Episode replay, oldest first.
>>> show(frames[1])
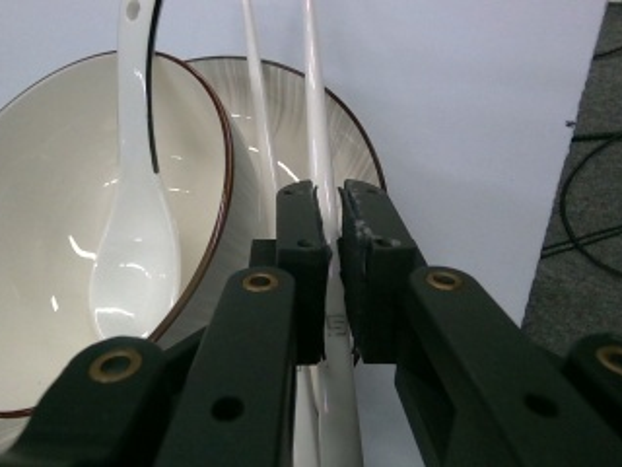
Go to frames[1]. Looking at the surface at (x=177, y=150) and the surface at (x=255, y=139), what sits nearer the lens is the surface at (x=177, y=150).
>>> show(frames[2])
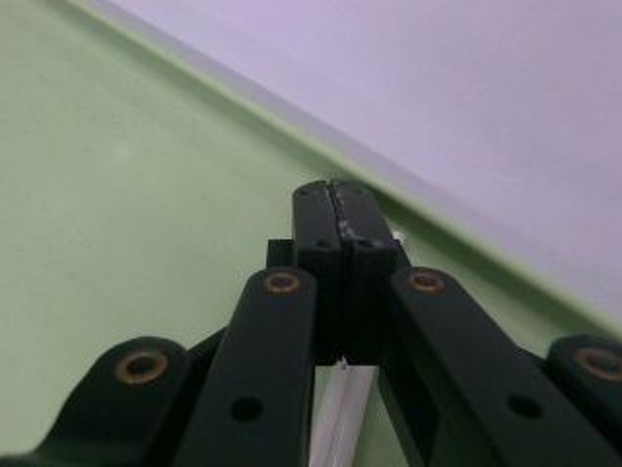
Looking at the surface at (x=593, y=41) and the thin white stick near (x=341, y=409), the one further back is the surface at (x=593, y=41).
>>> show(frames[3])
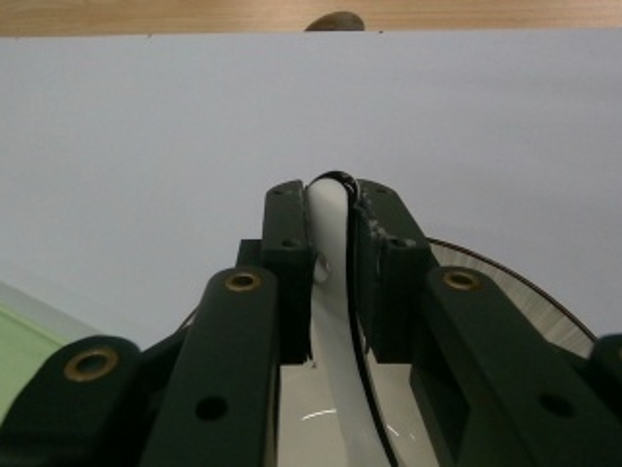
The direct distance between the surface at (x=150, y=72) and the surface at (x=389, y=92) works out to 197 mm.
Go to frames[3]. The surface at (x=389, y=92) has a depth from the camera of 235 mm.
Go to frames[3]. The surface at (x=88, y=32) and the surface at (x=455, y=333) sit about 503 mm from each other.
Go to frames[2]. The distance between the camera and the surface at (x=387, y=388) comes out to 78 mm.
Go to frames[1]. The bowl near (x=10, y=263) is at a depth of 152 mm.
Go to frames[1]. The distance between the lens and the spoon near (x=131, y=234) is 153 mm.
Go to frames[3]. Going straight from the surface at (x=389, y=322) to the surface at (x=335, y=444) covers 104 mm.
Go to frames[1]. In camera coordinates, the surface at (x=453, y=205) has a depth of 168 mm.
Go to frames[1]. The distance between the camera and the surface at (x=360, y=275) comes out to 86 mm.
